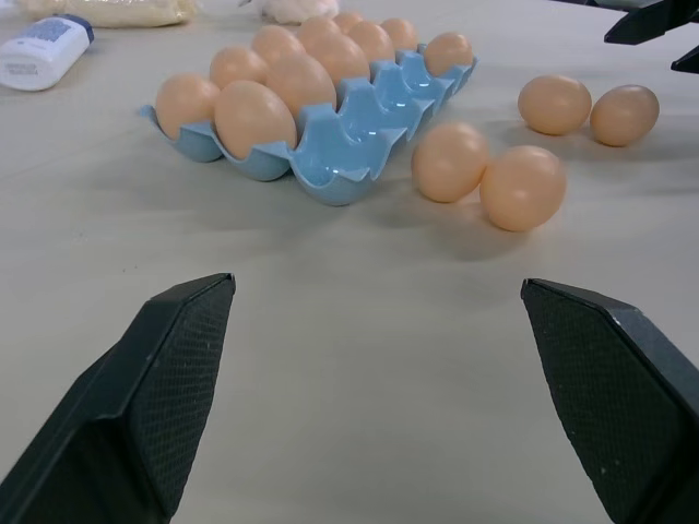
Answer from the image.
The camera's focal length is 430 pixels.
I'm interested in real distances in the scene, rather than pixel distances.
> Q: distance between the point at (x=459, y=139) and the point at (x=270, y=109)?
9.6 centimetres.
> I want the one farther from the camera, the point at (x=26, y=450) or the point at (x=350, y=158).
The point at (x=350, y=158).
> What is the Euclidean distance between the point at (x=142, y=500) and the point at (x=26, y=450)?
1.8 centimetres.
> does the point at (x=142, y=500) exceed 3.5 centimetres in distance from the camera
Yes.
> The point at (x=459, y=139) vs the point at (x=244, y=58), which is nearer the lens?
The point at (x=459, y=139).
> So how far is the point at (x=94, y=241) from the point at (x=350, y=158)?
12.9 centimetres.
